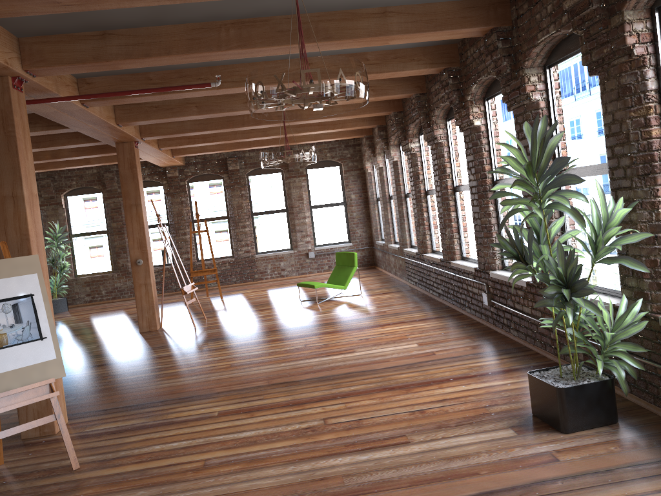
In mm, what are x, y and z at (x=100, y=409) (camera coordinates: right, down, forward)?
(-2195, 1795, 5455)

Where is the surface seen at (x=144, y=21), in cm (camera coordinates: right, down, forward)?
(-156, -168, 480)

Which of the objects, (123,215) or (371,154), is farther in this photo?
(123,215)

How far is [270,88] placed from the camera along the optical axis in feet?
11.2

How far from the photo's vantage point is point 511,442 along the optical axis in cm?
373

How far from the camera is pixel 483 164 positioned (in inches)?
262

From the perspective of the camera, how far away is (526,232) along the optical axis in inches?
161

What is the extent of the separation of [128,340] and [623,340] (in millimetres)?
6988

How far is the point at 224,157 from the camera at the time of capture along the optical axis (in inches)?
554

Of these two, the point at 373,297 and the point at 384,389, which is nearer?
the point at 384,389

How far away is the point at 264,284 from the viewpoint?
1372 centimetres

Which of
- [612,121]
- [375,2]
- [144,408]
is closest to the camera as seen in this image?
[612,121]

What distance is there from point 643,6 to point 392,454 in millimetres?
3337

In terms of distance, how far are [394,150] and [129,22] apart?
6880mm

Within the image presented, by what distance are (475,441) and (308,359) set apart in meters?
2.85

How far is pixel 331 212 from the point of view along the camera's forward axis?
14.6m

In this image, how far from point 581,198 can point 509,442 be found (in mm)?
1643

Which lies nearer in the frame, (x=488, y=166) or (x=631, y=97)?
(x=631, y=97)

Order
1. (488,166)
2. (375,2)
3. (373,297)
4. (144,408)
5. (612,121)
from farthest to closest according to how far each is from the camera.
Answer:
1. (373,297)
2. (488,166)
3. (144,408)
4. (375,2)
5. (612,121)

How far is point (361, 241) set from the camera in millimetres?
14502

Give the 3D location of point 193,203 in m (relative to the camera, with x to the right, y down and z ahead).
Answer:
(-3.42, -0.44, 14.24)

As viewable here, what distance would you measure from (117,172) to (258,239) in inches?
148

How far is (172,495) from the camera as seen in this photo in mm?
3554
